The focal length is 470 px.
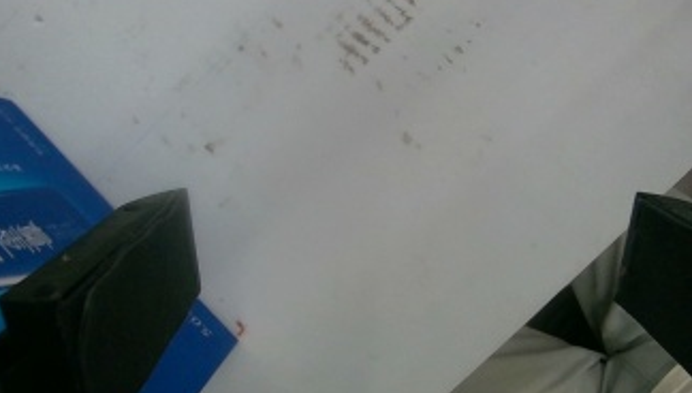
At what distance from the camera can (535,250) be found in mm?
341

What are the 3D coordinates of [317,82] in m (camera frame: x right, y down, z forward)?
(-0.021, -0.083, 0.337)

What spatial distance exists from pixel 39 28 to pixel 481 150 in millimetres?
334

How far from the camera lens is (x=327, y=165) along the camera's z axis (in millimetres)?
341

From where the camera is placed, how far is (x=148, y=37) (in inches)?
13.35

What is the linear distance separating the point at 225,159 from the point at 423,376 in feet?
0.724

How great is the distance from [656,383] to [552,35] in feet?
1.195

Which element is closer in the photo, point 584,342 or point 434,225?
point 434,225

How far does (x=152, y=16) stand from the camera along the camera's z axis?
0.338 m

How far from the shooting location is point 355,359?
1.149ft

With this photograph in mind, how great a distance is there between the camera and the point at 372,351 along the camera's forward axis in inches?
13.75

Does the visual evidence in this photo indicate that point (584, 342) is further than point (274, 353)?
Yes

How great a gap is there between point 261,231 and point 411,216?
111 millimetres

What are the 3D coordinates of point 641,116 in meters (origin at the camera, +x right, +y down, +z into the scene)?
(0.218, -0.059, 0.332)

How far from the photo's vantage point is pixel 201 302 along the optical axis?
0.350m

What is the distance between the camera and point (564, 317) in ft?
1.886
